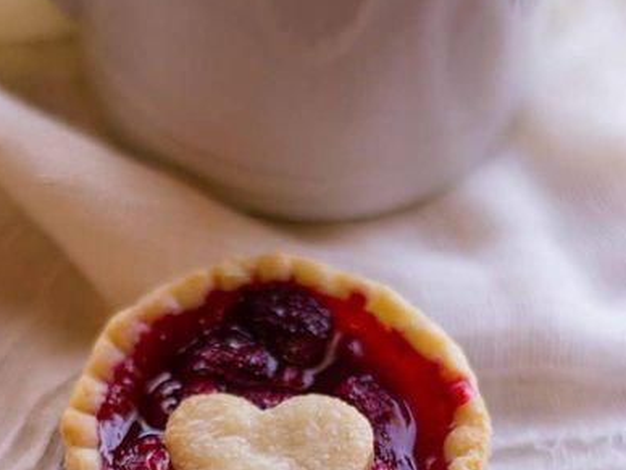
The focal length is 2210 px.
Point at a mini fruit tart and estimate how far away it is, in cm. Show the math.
Position in the image: (275, 444)
Edge pixels: (65, 435), (484, 454)
Apparent span = sqrt((484 - 65)^2 + (454 - 435)^2) = 419 px
Physical span ≈ 7.4 cm
Distance from the camera = focal length * physical span / apparent span = 2210 * 7.4 / 419 = 39.0 cm
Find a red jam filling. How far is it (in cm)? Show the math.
Position in the image: (270, 373)
Edge pixels: (102, 451), (467, 399)
Apparent span = sqrt((467 - 102)^2 + (451 - 399)^2) = 369 px
Physical span ≈ 6.6 cm
Distance from the camera = focal length * physical span / apparent span = 2210 * 6.6 / 369 = 39.5 cm
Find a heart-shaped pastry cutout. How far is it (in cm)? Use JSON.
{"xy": [271, 461], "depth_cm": 38.3}
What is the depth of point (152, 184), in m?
0.419
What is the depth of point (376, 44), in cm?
38.5
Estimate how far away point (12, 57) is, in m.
0.438
